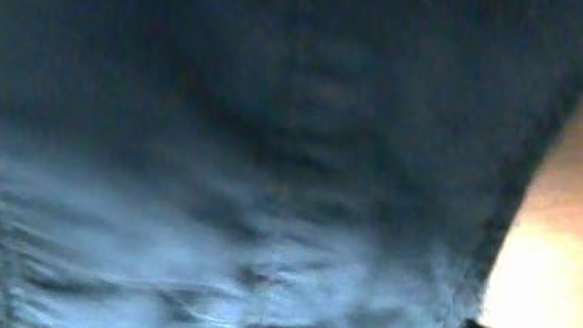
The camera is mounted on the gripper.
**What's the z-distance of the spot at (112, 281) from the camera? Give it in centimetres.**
10.9 cm.

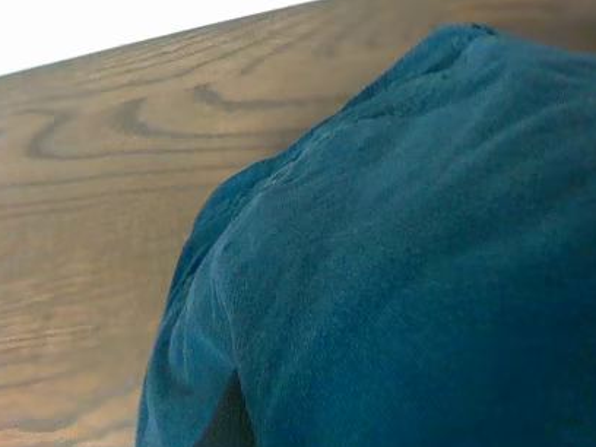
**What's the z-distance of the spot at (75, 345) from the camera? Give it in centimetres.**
37.6 cm.

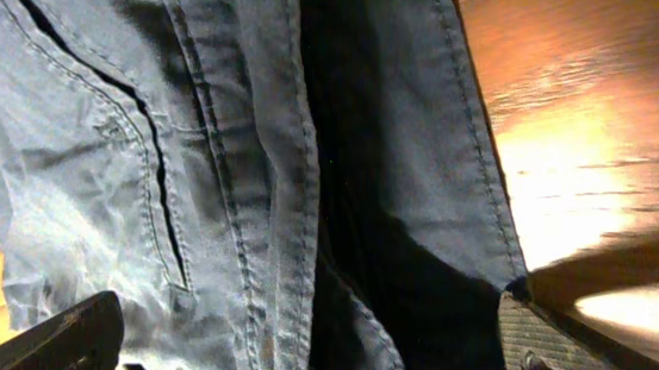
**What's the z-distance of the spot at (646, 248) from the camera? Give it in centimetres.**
7.5 cm.

